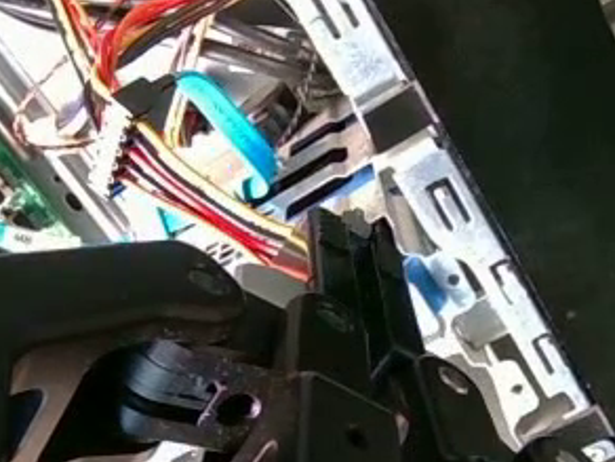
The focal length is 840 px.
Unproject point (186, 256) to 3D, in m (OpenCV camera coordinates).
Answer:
(-0.017, 0.004, 0.118)

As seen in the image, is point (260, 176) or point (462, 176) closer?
point (462, 176)

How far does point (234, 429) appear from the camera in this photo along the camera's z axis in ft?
0.37

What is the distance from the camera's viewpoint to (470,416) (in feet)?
0.41

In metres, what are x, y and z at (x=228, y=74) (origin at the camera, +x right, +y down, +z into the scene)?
(-0.029, -0.057, 0.315)

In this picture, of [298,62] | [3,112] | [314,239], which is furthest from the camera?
[3,112]

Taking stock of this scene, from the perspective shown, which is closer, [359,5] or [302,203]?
[359,5]

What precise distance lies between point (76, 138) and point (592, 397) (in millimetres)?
217

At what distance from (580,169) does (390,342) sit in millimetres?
61

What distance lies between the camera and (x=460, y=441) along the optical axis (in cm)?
11.5

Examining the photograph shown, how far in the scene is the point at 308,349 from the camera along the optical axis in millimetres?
111

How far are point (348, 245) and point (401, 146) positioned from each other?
27mm

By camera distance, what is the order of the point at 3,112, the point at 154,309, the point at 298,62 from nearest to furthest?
1. the point at 154,309
2. the point at 298,62
3. the point at 3,112

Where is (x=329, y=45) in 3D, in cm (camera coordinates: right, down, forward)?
(0.4, -3.5, 16.6)

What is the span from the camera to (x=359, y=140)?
249mm

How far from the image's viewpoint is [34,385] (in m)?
0.09

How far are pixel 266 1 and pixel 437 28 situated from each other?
0.11 m

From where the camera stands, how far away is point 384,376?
0.436 ft

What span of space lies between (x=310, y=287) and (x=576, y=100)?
2.61 inches

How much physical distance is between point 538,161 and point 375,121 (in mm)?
33

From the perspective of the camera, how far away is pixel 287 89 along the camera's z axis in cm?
30.6

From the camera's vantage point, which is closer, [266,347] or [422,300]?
[266,347]

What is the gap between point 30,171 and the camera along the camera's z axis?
0.34 metres
